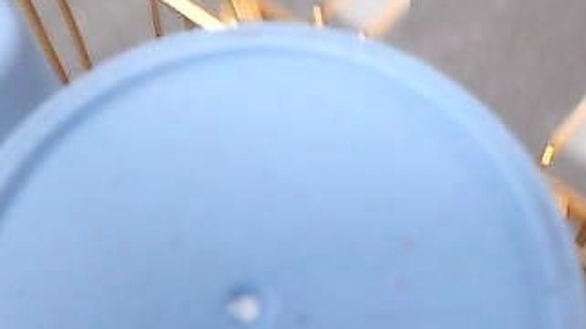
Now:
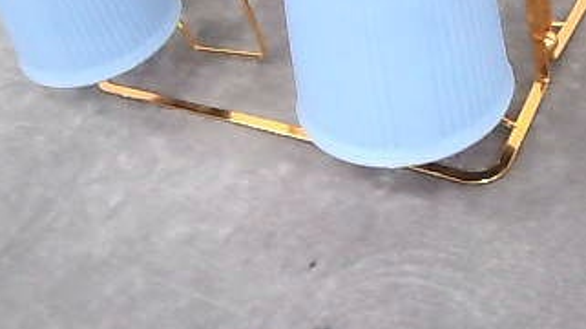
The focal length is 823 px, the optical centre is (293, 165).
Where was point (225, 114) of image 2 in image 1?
out of view
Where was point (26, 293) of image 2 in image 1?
out of view
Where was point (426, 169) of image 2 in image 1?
out of view
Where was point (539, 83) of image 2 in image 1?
out of view
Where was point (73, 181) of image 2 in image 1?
out of view
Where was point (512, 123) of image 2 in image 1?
out of view
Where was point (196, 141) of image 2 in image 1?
out of view
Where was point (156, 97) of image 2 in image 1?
hidden
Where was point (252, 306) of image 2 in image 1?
out of view
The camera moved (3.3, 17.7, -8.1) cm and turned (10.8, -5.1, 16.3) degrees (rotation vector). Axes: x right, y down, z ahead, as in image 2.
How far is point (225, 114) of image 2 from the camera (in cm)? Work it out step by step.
In image 1: out of view, so can't triangulate
Depth by eye ~ 40.2 cm
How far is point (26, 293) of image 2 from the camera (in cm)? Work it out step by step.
In image 1: out of view, so can't triangulate
Depth by eye ~ 35.9 cm
